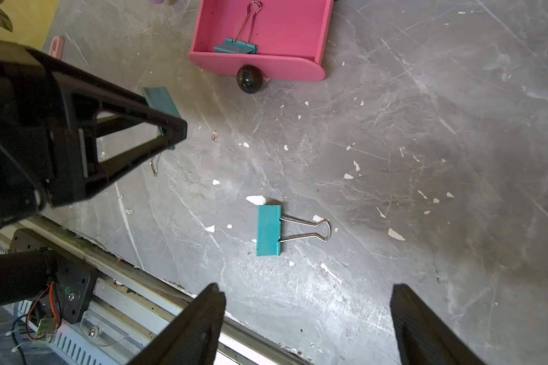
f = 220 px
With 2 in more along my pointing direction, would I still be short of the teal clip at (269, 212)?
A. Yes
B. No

A.

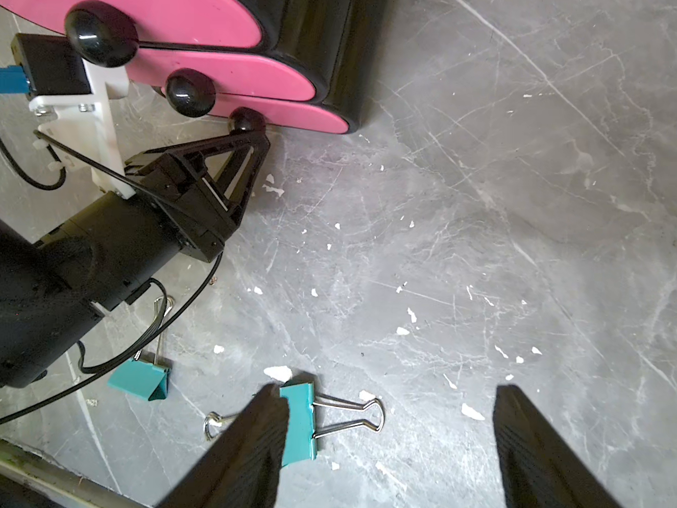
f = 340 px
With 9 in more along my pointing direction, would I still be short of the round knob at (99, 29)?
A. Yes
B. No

B.

